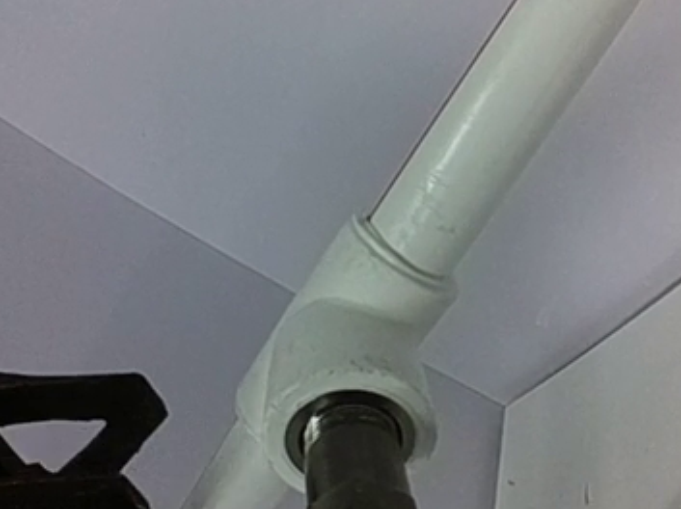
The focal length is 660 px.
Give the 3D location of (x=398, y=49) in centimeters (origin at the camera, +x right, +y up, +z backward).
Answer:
(5.0, 18.4, -57.3)

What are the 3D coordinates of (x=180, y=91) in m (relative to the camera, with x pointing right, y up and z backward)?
(-0.167, 0.167, -0.658)

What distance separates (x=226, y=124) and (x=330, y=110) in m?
0.12

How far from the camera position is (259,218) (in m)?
0.75

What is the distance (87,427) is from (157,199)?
0.29 metres

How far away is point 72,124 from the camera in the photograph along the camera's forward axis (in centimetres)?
72.2

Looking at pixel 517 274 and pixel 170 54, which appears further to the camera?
pixel 517 274

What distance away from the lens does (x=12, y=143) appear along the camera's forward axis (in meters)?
0.73

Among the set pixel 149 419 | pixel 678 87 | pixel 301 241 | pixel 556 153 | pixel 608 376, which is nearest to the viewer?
pixel 149 419

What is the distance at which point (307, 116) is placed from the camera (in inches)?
25.31

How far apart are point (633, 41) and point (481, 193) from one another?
0.45 metres

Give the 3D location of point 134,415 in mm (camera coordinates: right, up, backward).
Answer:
(-59, -45, -179)

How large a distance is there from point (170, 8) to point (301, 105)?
0.529ft

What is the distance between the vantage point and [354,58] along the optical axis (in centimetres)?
59.1

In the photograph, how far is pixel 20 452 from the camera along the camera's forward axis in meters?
0.54

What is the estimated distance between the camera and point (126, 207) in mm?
761

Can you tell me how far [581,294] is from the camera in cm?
70.7

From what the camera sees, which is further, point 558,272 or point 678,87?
point 558,272

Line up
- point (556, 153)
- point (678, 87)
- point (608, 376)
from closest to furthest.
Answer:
point (678, 87) → point (556, 153) → point (608, 376)

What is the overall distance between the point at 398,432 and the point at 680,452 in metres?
0.49

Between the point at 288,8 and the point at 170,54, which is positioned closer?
the point at 288,8

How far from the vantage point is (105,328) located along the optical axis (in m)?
0.66

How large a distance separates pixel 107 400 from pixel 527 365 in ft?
2.29
